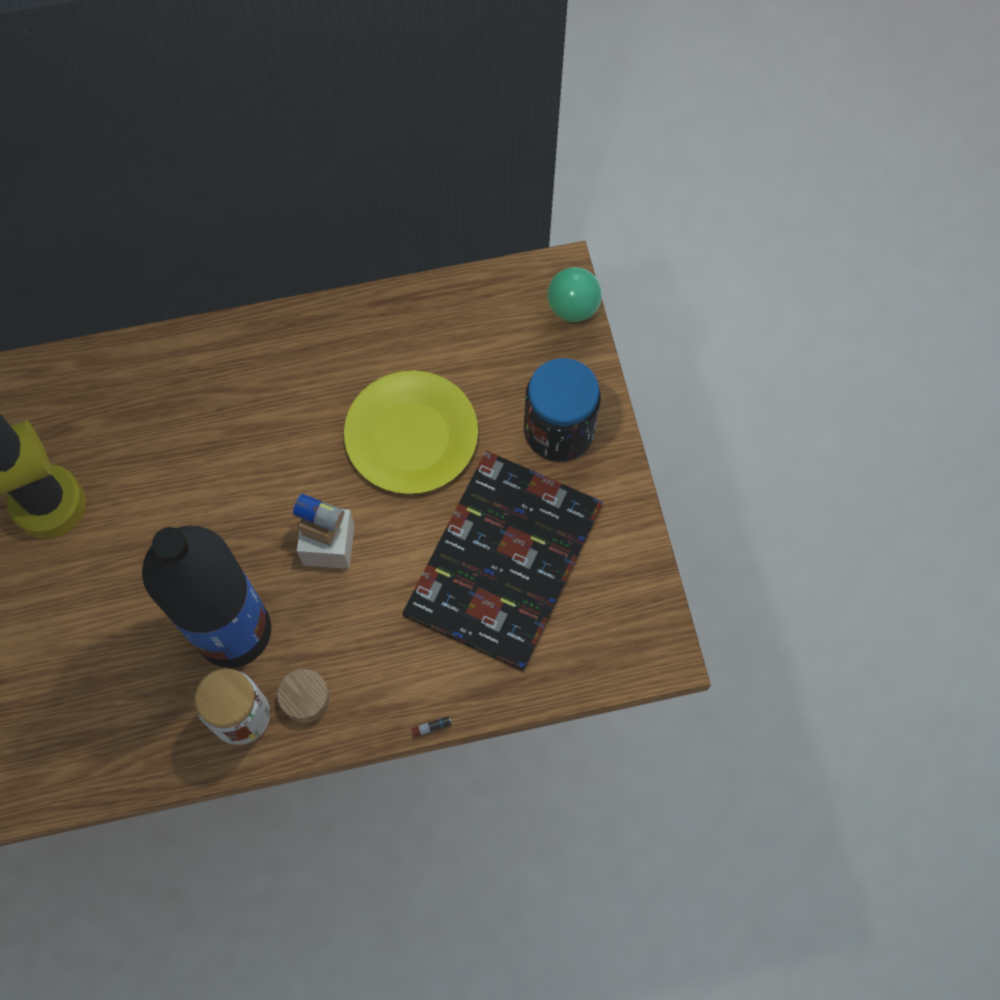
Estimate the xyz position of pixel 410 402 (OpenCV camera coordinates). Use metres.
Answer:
(-0.108, -0.118, 1.569)

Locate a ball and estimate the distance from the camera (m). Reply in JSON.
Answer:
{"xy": [574, 294], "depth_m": 1.556}

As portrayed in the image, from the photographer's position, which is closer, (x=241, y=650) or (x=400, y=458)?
(x=241, y=650)

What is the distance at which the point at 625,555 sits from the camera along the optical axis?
1506 mm

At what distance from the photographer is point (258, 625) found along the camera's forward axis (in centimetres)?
140.3

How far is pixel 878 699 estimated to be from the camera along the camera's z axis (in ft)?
7.488

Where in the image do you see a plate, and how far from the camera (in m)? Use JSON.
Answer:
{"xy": [411, 432], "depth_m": 1.555}

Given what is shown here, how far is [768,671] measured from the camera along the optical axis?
229.9cm

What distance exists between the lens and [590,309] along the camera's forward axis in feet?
5.152

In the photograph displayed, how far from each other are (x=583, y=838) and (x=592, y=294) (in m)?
1.039

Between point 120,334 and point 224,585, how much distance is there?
19.81 inches

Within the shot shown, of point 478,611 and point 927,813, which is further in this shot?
point 927,813

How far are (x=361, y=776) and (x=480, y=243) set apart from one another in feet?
3.049

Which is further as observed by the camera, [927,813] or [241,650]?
[927,813]

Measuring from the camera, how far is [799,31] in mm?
2793

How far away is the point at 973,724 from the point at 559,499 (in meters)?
1.136

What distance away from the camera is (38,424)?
1561 millimetres

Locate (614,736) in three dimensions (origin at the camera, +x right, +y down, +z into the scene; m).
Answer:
(0.200, 0.412, 2.257)

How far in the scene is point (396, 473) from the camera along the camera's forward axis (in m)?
1.532
